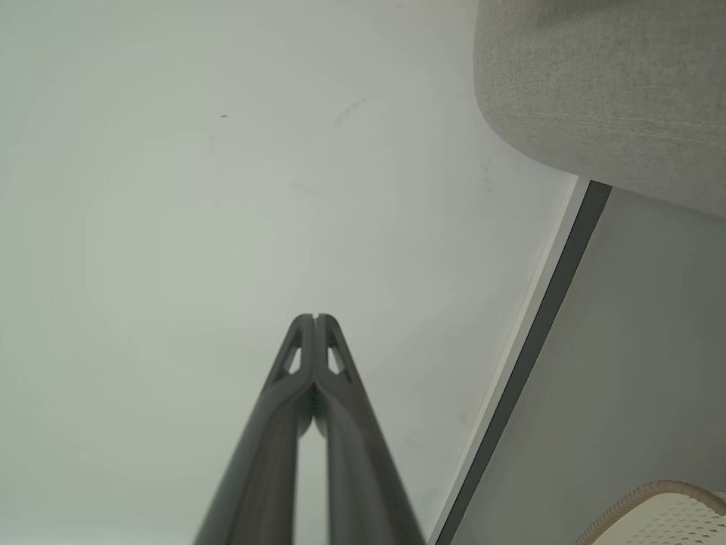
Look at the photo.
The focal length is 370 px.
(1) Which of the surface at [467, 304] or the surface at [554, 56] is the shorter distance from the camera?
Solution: the surface at [554, 56]
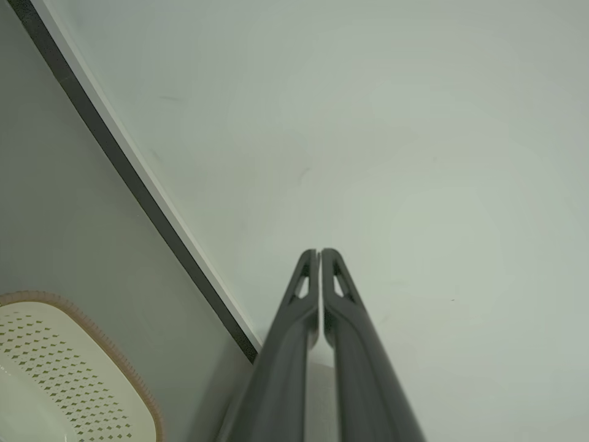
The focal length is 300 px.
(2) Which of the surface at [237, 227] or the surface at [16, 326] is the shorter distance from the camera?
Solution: the surface at [16, 326]
